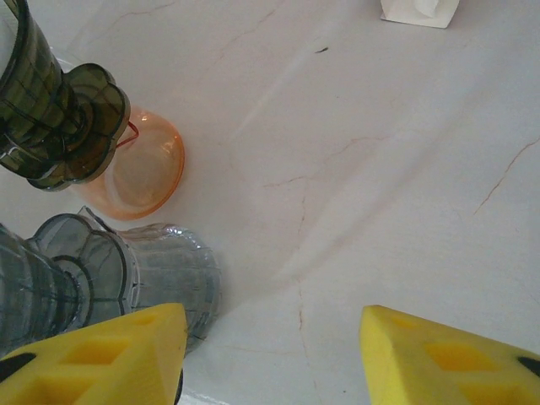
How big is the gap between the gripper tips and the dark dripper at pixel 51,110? Roughly 175 millimeters.
